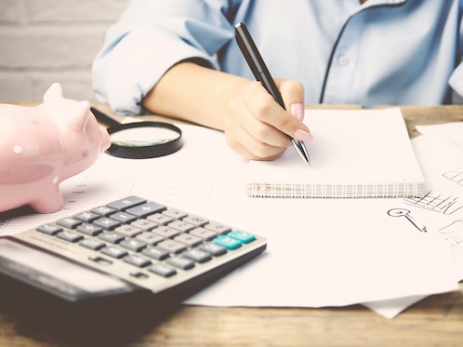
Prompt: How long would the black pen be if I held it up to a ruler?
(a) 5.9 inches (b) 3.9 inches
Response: a

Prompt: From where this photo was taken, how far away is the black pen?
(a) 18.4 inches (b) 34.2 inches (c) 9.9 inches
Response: b

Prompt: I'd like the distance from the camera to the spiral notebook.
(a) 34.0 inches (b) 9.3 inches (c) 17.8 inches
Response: a

